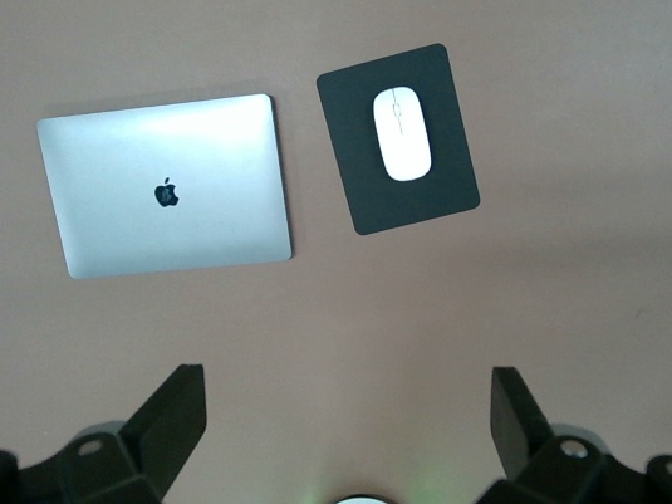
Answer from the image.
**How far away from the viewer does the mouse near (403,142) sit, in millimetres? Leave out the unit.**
583

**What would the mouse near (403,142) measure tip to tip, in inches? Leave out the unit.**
4.4

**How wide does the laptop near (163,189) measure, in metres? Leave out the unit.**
0.209

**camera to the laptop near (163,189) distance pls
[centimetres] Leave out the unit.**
61.9

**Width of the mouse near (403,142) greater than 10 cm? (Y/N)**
N

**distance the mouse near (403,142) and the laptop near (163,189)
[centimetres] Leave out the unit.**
31.1

